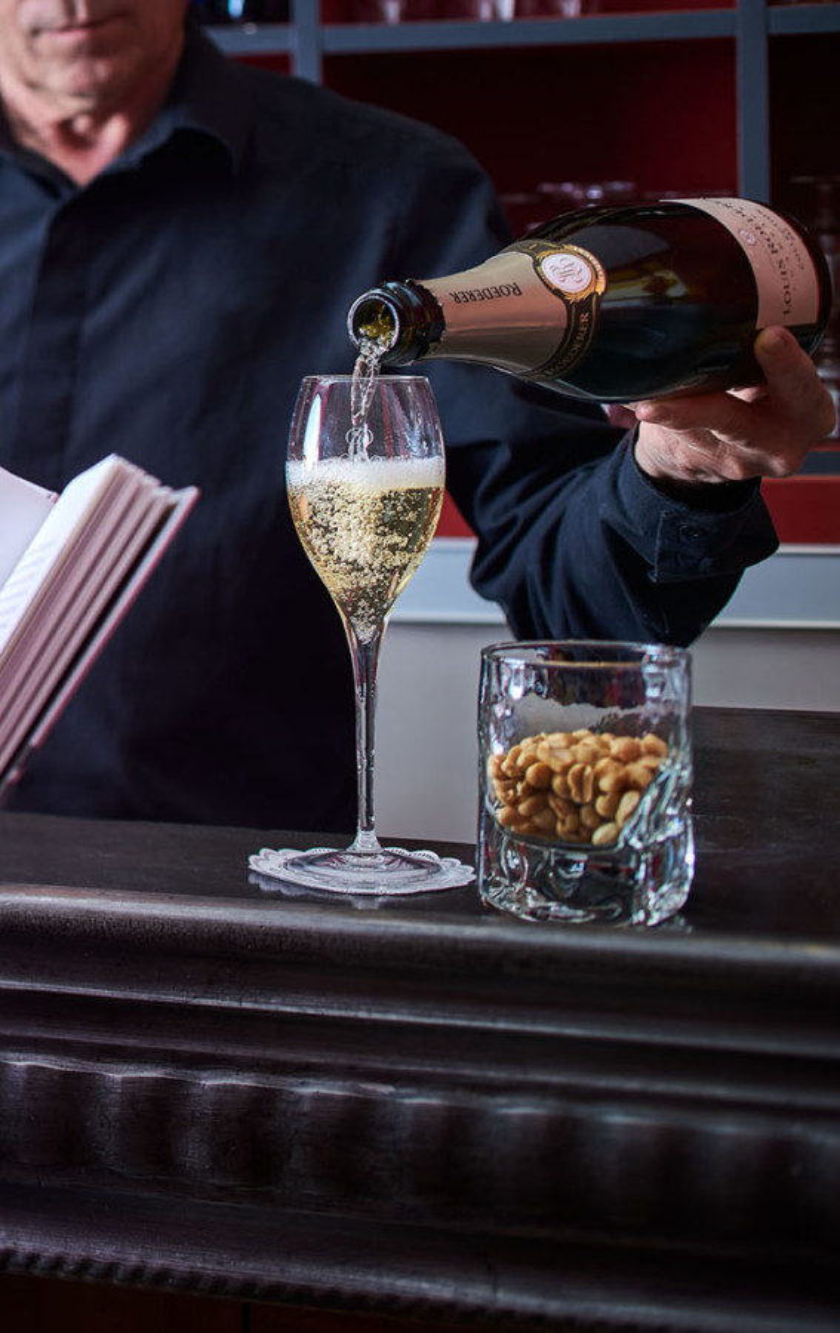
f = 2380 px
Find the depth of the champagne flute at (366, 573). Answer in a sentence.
The camera is 0.986 metres from the champagne flute at (366, 573).
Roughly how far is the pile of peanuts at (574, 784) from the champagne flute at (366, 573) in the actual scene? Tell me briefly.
Roughly 0.173 metres in a straight line.
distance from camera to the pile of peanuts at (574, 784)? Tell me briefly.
0.854 metres or so.
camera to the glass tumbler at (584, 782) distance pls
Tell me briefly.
Maybe 0.853 metres.
